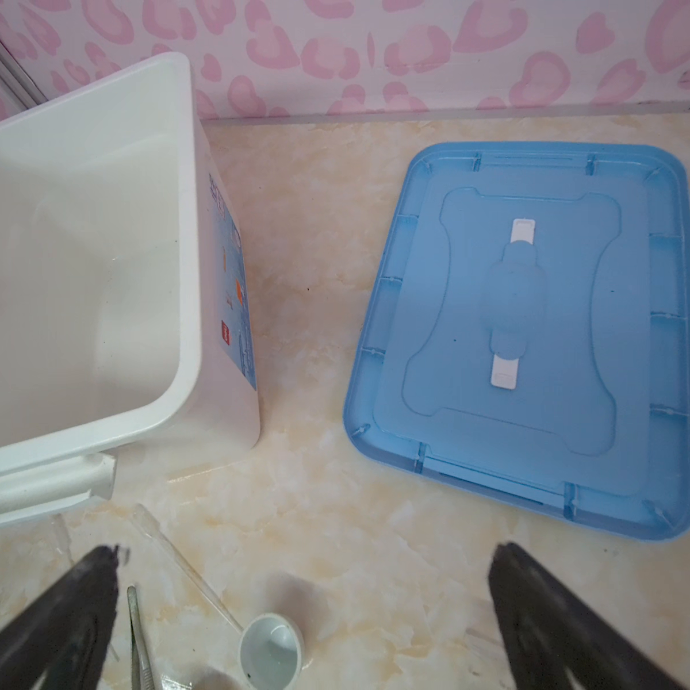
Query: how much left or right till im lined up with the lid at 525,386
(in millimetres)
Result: 185 millimetres to the right
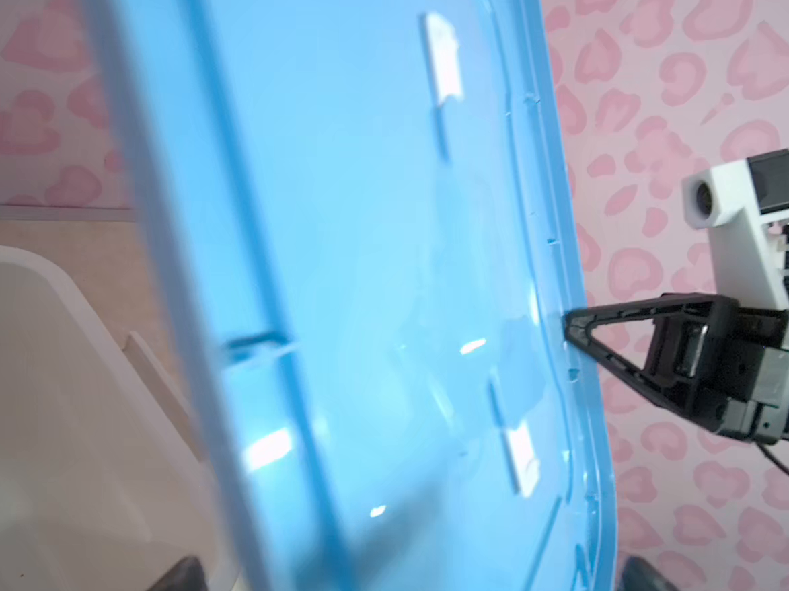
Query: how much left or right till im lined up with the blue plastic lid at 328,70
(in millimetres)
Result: 15 millimetres to the left
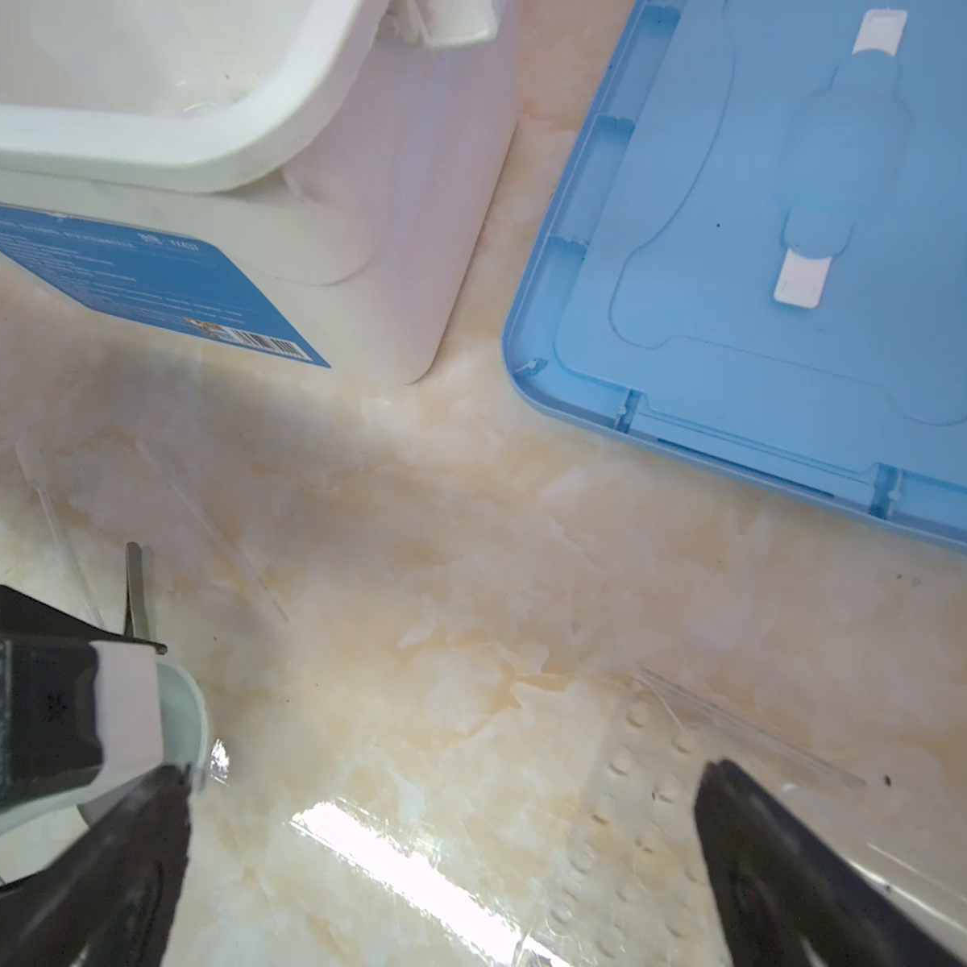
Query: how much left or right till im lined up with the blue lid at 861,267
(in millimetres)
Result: 194 millimetres to the right
